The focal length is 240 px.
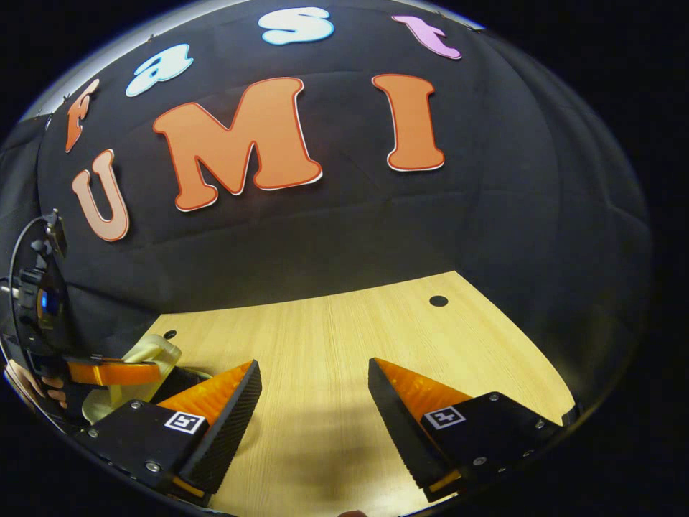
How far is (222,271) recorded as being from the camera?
1.851 ft

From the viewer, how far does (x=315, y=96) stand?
0.380m

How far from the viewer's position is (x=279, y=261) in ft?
1.918

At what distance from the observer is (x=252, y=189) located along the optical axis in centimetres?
46.4

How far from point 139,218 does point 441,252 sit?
88.1cm

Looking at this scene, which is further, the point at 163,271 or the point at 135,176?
the point at 163,271

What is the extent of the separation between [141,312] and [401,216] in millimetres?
951

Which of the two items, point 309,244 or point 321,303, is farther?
point 321,303

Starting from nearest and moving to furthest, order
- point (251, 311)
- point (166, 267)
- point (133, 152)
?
point (133, 152), point (166, 267), point (251, 311)

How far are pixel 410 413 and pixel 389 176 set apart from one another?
0.534m

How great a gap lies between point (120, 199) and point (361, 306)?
759 mm

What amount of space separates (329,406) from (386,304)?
35.4 cm

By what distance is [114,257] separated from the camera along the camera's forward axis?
0.450m

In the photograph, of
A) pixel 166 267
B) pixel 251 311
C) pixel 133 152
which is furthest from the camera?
pixel 251 311

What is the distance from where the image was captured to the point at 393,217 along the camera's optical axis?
57.7cm

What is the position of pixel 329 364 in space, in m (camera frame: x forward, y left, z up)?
(0.443, 0.025, -0.255)

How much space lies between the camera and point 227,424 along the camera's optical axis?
0.219ft

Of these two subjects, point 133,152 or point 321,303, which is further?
point 321,303

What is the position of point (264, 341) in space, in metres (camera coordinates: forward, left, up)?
(0.520, 0.196, -0.238)

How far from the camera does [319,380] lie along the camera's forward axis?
399mm

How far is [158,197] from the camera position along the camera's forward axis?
1.343 ft

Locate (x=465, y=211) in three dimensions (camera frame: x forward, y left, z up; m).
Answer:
(0.611, -0.367, 0.158)

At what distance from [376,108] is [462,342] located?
2.048 feet
